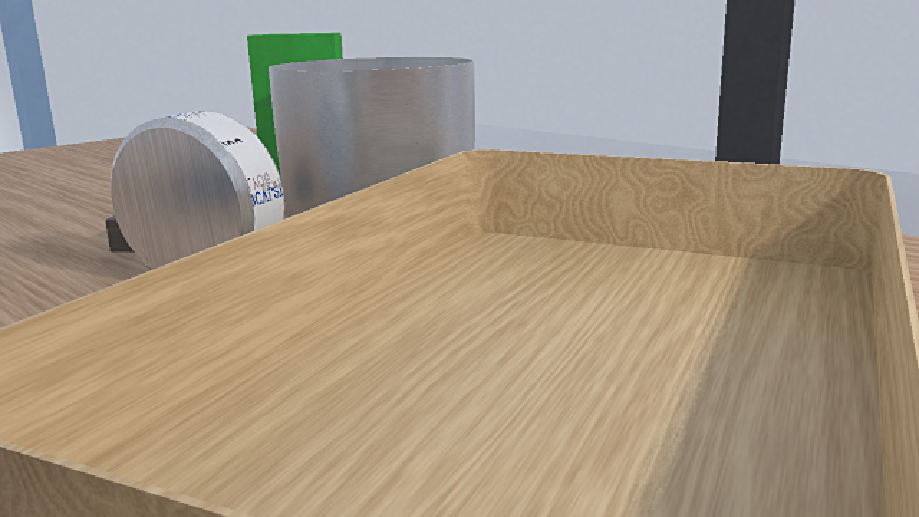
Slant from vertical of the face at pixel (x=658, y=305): 90 deg
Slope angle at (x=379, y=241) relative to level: 90 deg
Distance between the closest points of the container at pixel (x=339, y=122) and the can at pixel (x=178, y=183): 64 mm
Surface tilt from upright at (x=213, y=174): 0 deg
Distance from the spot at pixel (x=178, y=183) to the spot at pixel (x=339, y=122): 106 mm
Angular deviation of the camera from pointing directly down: 73 deg
